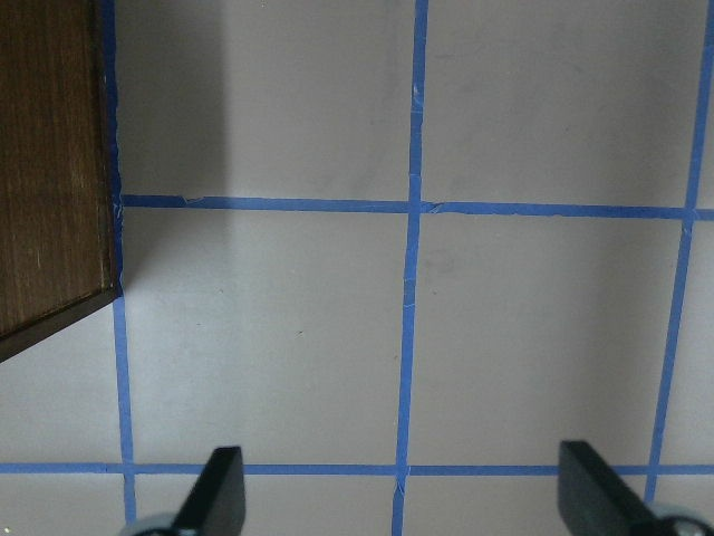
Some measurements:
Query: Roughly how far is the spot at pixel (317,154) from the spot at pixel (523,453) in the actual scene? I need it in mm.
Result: 339 millimeters
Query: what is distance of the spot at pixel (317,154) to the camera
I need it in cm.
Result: 44.2 centimeters
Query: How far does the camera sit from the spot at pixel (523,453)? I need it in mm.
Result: 496 millimeters
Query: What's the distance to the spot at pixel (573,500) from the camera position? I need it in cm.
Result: 13.4 centimeters
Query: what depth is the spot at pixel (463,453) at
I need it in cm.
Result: 49.4 centimeters
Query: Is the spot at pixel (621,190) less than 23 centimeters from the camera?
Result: no
